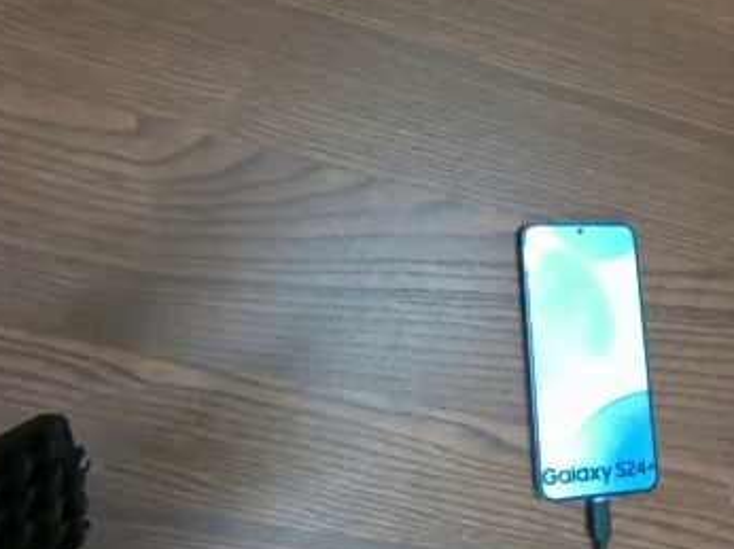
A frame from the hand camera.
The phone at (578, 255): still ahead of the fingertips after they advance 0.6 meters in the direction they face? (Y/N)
N

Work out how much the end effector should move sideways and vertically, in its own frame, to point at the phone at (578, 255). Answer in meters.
Move the gripper 0.099 meters right and 0.132 meters down.

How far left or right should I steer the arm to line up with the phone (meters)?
0.099 meters right or so.

